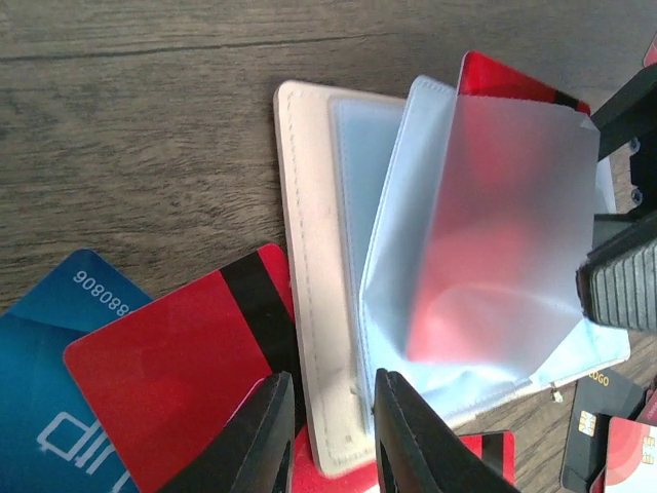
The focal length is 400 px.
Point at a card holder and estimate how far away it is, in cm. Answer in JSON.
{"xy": [343, 447], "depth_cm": 10.5}
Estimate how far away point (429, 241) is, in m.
0.11
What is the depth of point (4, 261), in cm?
8.1
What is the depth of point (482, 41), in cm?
15.9
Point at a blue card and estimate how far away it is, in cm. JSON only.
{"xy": [55, 447], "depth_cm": 8.1}
